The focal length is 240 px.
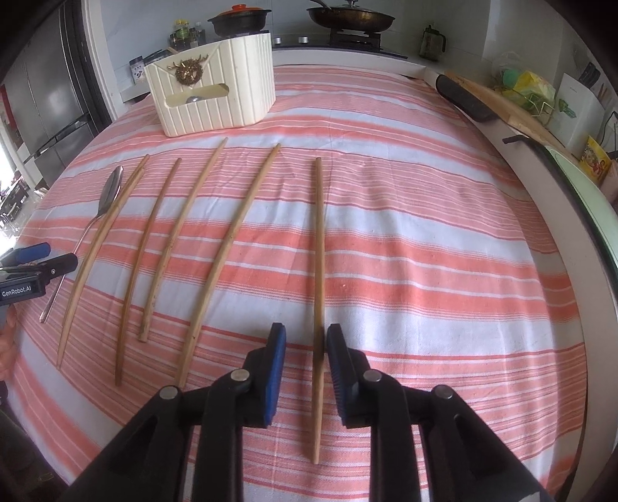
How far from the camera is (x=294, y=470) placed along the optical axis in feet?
0.283

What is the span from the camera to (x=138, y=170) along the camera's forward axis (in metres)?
0.222

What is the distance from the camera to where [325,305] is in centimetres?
13.7

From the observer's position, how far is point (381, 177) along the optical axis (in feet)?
0.649

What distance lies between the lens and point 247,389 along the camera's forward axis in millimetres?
72

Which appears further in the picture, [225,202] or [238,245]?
[225,202]

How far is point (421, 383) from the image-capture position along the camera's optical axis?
0.109 metres

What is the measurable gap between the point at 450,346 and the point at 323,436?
0.090 m

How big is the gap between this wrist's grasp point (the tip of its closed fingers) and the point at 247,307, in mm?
38

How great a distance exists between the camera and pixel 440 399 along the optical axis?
0.204ft

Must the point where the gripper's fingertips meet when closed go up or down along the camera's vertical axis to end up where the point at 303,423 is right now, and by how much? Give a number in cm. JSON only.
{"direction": "down", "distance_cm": 4.2}

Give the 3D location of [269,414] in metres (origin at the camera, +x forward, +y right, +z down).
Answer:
(0.068, -0.012, 0.049)

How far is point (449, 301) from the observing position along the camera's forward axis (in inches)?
5.30

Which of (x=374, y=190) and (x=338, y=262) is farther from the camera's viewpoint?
(x=374, y=190)

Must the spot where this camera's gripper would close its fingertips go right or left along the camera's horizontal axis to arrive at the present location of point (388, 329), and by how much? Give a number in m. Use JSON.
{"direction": "right", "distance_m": 0.046}

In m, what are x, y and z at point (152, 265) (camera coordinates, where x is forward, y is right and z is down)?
(0.153, -0.115, -0.001)

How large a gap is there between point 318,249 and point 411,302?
0.229 ft

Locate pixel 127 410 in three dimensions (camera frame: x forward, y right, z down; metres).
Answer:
(0.097, -0.112, 0.090)

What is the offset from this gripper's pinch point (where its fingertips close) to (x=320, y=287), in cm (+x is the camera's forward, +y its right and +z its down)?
(1.4, 0.8, -2.4)

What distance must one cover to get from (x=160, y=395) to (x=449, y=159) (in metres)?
0.324

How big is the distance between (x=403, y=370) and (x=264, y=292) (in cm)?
9.3

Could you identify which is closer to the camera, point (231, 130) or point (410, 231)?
point (410, 231)

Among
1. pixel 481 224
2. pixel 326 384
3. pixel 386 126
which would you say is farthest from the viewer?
pixel 386 126

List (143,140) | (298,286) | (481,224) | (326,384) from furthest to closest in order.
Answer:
(143,140), (481,224), (298,286), (326,384)

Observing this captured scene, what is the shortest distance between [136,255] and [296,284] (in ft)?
0.439

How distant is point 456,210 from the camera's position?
17.8 cm

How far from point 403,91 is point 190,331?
1.779 ft
